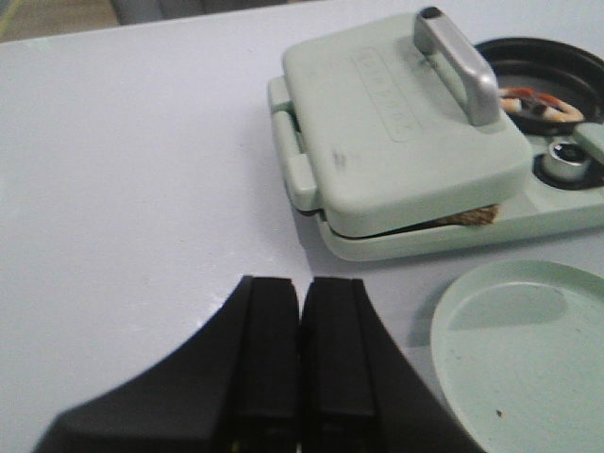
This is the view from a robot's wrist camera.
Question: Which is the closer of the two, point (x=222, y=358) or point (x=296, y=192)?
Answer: point (x=222, y=358)

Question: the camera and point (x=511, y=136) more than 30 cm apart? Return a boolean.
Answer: true

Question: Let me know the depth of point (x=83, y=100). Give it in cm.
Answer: 64.0 cm

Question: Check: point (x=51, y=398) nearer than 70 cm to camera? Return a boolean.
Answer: true

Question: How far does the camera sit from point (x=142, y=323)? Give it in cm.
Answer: 38.9 cm

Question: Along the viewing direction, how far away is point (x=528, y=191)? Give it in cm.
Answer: 39.6 cm

